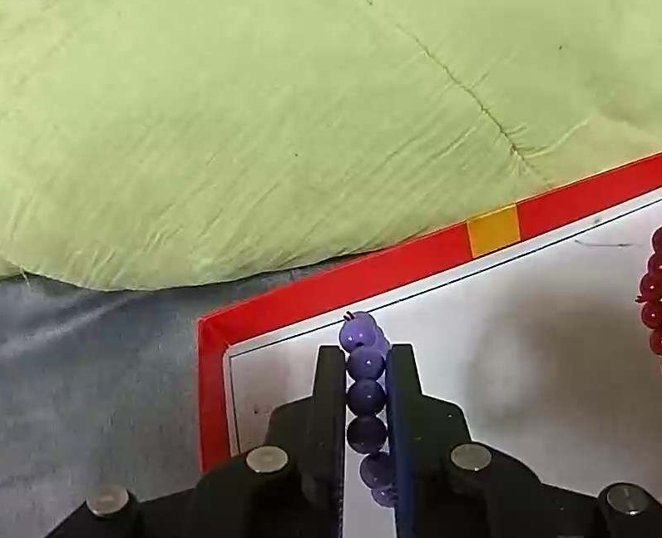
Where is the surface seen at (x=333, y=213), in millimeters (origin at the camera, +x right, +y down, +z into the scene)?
(1, -26, 242)

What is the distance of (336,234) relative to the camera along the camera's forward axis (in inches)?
9.79

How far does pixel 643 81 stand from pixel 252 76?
200mm

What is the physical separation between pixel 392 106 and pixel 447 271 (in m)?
0.08

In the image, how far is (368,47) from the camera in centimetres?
21.1

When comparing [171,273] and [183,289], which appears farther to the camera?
[183,289]

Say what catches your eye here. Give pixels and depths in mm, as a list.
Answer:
- bedsheet (25, 407): 270 mm
- tray (440, 243): 221 mm
- long quilt (341, 91): 215 mm

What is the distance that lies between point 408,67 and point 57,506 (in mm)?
275

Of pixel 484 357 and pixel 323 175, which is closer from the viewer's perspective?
pixel 484 357

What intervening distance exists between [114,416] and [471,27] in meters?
0.27

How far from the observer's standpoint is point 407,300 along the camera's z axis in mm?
231

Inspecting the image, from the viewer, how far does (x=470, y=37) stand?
0.21 meters

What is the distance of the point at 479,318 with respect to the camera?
214 mm

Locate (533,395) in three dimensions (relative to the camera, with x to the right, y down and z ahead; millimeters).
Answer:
(78, 50, 183)

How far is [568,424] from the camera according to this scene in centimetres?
17.0

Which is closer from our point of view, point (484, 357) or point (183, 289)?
point (484, 357)

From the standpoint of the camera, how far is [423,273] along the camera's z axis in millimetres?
229

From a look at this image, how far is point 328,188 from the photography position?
0.769ft
